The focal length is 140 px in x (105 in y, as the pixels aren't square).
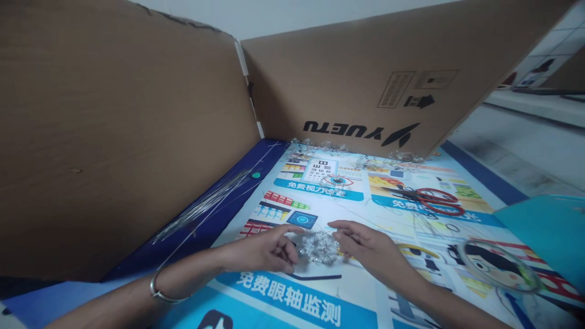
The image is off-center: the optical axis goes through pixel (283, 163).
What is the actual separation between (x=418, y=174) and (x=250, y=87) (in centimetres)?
70.8

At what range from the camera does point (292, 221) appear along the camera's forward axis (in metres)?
0.328

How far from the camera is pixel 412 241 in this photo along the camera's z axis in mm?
278

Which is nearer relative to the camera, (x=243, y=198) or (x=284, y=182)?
(x=243, y=198)

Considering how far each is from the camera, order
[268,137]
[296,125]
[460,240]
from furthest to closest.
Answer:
[268,137], [296,125], [460,240]

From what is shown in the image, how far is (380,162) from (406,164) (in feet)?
0.293

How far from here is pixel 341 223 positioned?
0.789 feet

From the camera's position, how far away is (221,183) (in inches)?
18.07

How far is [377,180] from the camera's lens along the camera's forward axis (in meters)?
0.434

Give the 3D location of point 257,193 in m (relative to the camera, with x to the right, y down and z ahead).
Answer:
(-0.074, 0.114, 0.408)

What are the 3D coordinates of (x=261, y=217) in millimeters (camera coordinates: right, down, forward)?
(-53, 170, 340)

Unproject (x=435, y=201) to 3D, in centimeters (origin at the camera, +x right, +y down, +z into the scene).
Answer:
(37.3, 12.6, 35.5)

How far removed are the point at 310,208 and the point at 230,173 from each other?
1.021 ft

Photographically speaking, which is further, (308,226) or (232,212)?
(232,212)

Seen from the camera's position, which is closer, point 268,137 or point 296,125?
point 296,125

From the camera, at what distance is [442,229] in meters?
0.298

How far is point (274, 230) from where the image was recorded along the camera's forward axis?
0.239m

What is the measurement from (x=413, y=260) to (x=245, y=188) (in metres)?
0.404

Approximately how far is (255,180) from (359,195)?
0.304 metres

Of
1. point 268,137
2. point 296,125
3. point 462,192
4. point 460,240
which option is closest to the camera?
point 460,240

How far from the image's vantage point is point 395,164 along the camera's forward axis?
47.4 cm

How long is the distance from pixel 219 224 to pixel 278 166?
0.920ft

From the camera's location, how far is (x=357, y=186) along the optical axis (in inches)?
16.35
